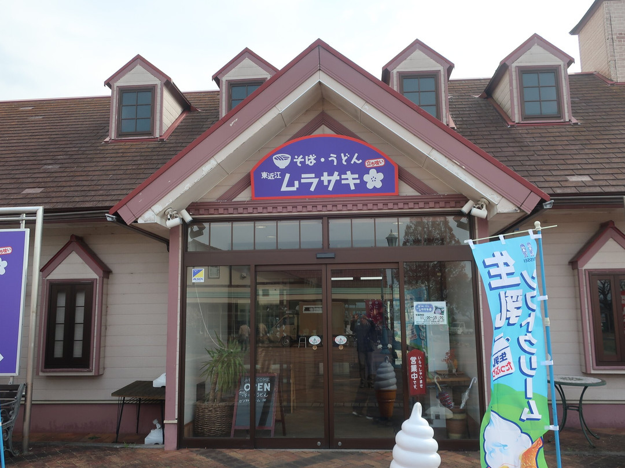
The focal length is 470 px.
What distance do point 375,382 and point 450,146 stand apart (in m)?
3.29

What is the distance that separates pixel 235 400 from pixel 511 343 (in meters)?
3.87

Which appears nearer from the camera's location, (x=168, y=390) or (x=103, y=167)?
(x=168, y=390)

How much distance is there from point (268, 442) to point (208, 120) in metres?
6.80

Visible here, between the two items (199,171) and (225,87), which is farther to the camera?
(225,87)

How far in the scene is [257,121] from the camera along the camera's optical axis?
6.32 metres

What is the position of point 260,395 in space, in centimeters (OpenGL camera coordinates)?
(-72, -225, -657)

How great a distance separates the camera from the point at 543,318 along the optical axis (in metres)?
5.27

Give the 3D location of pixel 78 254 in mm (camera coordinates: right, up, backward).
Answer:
(-4009, -352, -8094)

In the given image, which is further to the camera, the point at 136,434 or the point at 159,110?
the point at 159,110

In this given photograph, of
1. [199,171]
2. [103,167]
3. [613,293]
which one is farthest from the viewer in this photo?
[103,167]

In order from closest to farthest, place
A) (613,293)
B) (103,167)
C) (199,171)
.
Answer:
(199,171), (613,293), (103,167)

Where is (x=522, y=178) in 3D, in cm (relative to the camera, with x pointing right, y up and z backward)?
(257, 68, -580)

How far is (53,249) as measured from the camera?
8.35 metres

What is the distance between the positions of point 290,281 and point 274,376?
1330mm

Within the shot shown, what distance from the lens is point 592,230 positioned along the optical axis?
25.4 ft

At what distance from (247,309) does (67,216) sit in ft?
11.5

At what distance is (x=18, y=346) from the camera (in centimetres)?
648

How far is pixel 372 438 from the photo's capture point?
6332 millimetres

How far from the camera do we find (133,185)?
8078 millimetres

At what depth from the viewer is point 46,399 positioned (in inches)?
313

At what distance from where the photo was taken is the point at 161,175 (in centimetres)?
623

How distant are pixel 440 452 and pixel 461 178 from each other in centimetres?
360
